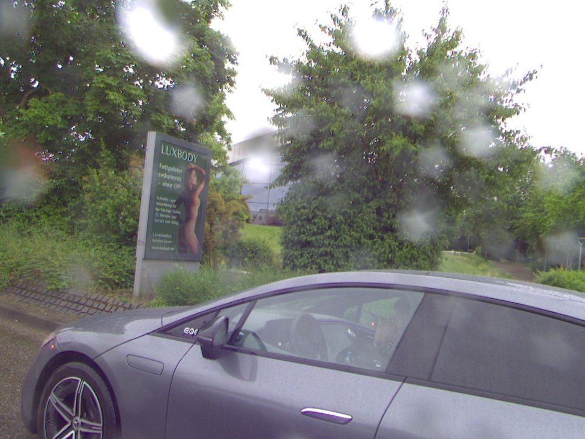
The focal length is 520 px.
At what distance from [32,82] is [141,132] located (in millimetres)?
3143

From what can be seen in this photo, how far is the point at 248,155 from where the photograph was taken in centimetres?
6078

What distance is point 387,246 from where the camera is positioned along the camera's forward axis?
285 inches

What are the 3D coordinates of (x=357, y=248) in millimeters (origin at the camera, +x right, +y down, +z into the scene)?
(896, 395, 7233)

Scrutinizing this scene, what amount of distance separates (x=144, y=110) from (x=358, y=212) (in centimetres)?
563

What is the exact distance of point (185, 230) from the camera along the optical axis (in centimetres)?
880

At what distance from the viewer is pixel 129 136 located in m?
12.0

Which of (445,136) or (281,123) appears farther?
(281,123)

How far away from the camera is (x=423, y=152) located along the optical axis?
6.48 metres

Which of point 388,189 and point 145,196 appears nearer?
point 388,189

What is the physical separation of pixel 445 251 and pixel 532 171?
5.65 feet

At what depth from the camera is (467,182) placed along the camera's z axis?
786cm

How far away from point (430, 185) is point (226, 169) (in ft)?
57.1

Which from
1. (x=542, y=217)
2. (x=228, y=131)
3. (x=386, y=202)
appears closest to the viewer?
(x=386, y=202)

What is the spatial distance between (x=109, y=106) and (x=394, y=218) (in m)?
6.05

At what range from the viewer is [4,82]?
478 inches

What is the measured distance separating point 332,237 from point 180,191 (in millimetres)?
2846

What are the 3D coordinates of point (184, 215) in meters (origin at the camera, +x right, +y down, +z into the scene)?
(-1.83, -0.07, 8.76)

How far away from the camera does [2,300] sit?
8.06 m

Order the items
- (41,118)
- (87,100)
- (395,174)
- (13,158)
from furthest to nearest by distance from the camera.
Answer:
1. (87,100)
2. (13,158)
3. (41,118)
4. (395,174)

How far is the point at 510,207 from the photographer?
25.3ft

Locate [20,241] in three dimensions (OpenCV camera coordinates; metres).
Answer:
(-4.81, 0.37, 9.05)

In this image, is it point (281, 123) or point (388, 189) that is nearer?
point (388, 189)
